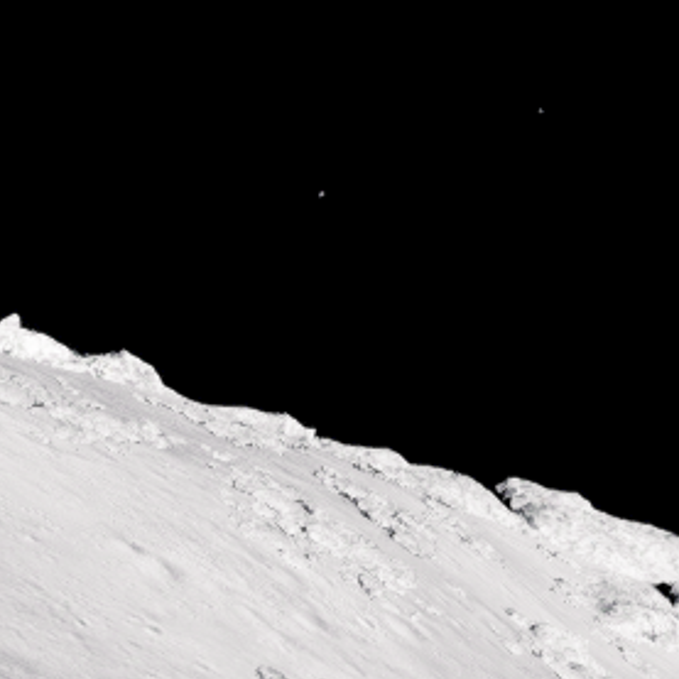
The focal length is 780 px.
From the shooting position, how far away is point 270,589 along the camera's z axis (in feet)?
73.2

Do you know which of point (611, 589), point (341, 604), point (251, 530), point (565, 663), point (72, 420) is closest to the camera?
point (341, 604)

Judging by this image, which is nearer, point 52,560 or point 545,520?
point 52,560

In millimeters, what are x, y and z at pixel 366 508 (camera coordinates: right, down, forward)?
(1148, 8178, 36977)

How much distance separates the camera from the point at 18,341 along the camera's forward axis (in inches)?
1577

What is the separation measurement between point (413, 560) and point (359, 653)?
12045mm

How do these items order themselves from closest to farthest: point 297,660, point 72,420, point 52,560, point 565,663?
point 52,560, point 297,660, point 72,420, point 565,663

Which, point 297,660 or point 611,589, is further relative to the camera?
point 611,589

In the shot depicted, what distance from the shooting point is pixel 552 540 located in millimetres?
69232

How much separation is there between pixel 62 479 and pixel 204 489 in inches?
245

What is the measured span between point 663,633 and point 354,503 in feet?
94.4

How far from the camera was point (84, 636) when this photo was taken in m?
15.0

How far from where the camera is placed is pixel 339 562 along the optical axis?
1077 inches

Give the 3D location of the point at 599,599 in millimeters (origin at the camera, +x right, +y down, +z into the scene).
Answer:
(17962, 18484, 55791)

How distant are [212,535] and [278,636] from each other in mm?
5043

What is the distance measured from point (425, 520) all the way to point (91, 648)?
31.1 metres

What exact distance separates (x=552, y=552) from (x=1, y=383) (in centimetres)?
4844

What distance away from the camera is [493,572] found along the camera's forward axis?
44155 millimetres

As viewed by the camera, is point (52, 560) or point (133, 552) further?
point (133, 552)

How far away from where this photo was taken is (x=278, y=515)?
28889 millimetres

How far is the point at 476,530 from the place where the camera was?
54370mm

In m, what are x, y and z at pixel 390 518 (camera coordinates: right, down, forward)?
(2.31, 8.66, 37.14)

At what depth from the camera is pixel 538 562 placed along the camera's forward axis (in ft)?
188
